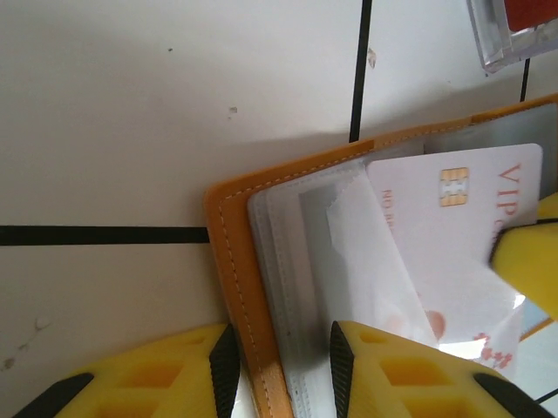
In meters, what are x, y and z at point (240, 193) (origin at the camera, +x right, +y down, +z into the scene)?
(-0.009, -0.004, 0.085)

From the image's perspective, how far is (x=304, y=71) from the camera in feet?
0.31

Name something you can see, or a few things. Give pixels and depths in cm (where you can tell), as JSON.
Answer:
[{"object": "white credit card", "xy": [453, 226], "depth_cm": 10.6}, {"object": "clear plastic box", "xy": [497, 43]}]

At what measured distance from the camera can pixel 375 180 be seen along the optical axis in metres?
0.10

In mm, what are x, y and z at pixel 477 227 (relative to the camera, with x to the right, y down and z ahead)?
(63, 5, 108)

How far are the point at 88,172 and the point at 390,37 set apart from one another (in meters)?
0.10

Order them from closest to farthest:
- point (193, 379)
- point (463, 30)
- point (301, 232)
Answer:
point (193, 379)
point (301, 232)
point (463, 30)

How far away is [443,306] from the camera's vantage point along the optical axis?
0.11m

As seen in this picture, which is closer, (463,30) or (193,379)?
(193,379)

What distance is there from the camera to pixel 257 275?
8.8cm

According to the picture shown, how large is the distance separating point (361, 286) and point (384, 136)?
49 mm

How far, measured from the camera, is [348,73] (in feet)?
0.34

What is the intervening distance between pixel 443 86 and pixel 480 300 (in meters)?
0.08

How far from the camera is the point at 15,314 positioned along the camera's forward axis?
68 millimetres

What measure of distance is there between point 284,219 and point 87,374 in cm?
5.2

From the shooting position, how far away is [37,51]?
6.5cm

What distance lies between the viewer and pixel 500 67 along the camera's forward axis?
0.461 feet

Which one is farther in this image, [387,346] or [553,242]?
[553,242]
